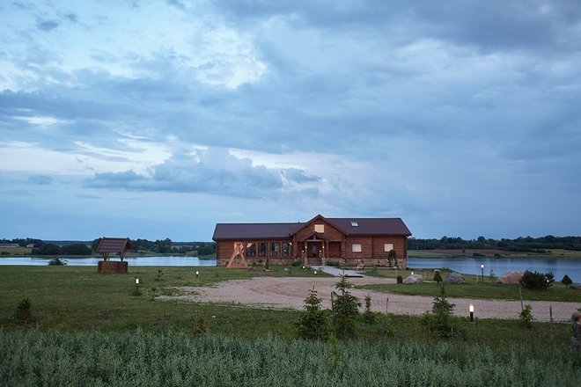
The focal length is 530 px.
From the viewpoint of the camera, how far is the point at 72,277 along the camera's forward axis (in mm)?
32250

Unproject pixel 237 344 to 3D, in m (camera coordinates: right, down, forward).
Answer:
(-0.97, 2.76, 9.72)

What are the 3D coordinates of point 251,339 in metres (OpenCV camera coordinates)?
(-0.92, 3.43, 12.44)

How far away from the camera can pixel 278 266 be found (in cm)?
5625

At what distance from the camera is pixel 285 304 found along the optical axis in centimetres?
2052

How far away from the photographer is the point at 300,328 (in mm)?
12359

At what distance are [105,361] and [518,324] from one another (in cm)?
1278

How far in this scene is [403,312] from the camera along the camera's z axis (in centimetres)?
1833

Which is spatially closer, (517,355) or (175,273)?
(517,355)

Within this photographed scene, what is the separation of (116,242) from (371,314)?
32.1 m

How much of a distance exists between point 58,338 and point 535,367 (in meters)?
8.27

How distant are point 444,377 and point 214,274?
105 ft

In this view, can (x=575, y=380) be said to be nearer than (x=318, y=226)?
Yes

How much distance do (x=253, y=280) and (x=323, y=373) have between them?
89.3ft

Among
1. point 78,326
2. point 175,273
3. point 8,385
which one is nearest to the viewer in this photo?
point 8,385

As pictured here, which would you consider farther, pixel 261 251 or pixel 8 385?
pixel 261 251

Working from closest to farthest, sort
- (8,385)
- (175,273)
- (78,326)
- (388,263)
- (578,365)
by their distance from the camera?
(8,385)
(578,365)
(78,326)
(175,273)
(388,263)

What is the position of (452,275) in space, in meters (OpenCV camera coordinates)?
(10.17, 5.18, 33.50)

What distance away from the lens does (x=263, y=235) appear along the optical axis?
60812 mm

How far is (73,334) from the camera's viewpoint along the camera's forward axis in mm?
10516

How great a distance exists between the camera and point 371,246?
200ft

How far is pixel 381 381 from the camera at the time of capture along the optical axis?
23.5ft

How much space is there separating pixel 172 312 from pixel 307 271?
3015 cm
